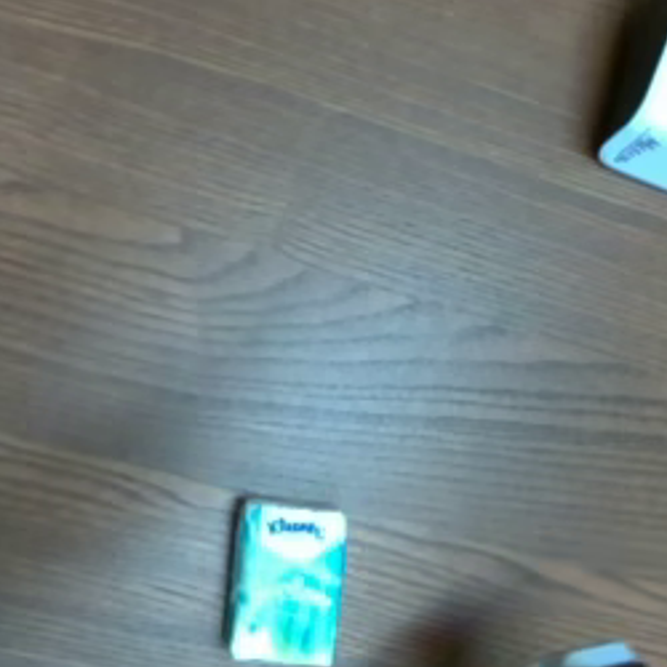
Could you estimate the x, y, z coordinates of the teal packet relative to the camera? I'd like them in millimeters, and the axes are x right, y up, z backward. (-40, -113, -418)
